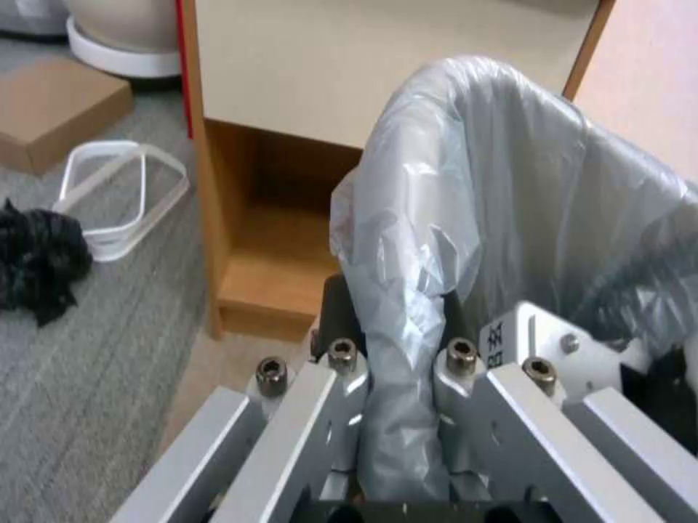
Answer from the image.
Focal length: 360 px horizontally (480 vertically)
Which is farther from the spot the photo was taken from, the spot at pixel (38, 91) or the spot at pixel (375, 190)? spot at pixel (38, 91)
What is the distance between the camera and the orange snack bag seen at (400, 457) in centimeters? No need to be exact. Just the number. Can't see any orange snack bag.
